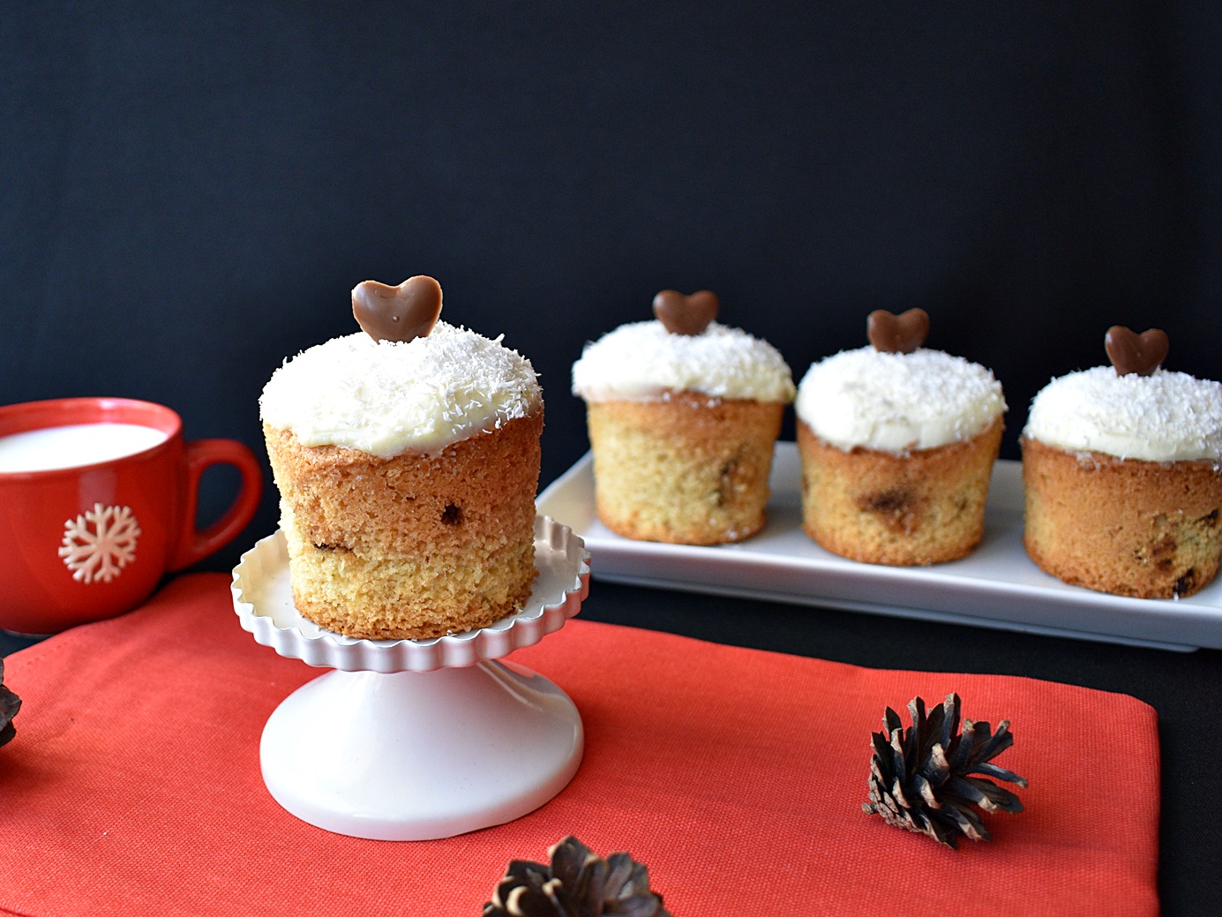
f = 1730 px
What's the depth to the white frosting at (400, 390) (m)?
0.466 metres from the camera.
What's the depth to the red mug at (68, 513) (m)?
0.602 metres from the camera.
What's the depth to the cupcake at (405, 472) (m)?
0.468 metres from the camera.
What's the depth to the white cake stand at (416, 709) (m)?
0.505 metres from the camera.
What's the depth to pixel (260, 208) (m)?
0.793 metres from the camera.
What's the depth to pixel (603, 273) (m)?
0.777 metres from the camera.
